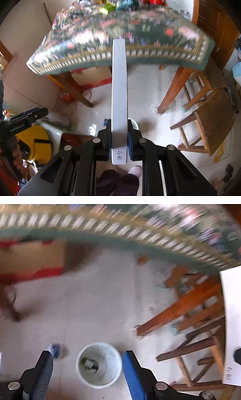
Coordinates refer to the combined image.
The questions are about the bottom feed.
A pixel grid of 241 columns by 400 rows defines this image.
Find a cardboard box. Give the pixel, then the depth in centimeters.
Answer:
(25, 260), 65.0 centimeters

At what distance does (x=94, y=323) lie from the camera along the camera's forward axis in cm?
81.5

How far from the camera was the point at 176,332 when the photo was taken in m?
0.97

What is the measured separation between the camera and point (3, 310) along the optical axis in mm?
565

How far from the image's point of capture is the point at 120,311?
90.4 cm

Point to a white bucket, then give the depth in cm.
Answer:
[99, 365], 71.0 cm

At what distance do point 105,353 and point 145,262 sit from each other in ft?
2.40

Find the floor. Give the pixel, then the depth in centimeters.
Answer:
[103,301], 89.2 centimeters

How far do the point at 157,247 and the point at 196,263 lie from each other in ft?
0.34

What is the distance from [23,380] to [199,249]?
319mm

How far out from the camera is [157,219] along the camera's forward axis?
0.22 m

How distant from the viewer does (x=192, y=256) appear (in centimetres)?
28.9

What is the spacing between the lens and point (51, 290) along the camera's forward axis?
807mm

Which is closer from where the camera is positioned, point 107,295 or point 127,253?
point 107,295

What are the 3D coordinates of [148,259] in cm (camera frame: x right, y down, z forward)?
(21.7, -31.9, 118.8)

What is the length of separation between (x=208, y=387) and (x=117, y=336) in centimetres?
52.6

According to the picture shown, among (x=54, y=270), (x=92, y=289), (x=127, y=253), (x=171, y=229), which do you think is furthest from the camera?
(x=127, y=253)

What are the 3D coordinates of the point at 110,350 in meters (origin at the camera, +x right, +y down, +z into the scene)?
(-0.037, 0.197, 0.640)

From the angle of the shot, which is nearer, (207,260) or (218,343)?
(207,260)

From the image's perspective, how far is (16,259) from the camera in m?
0.61
